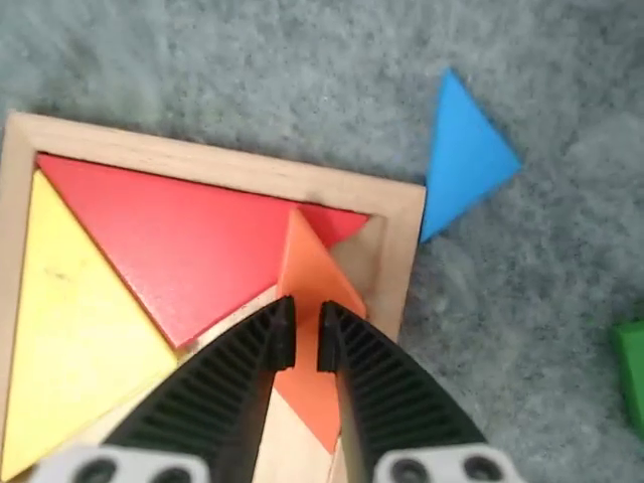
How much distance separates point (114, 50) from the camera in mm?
138

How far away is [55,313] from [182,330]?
39 millimetres

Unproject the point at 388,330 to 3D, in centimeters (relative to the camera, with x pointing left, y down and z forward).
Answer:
(-2.1, 2.8, 13.5)

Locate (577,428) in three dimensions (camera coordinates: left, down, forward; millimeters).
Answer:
(-81, 60, 142)

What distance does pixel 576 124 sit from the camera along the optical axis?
0.133 m

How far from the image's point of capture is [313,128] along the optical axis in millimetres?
137

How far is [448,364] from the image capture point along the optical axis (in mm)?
142

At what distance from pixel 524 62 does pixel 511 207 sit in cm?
4.2

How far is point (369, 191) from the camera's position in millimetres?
129

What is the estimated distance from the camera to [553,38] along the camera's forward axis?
13.2 cm

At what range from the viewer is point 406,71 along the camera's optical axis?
0.441 feet

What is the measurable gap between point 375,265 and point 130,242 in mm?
72

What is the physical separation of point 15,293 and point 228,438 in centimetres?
9.5

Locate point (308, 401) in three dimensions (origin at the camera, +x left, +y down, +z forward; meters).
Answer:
(0.002, 0.048, 0.133)

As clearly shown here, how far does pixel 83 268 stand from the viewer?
0.134m

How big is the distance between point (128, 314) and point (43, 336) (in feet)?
0.089

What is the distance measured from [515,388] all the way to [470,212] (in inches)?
2.22

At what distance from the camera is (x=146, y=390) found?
0.138m
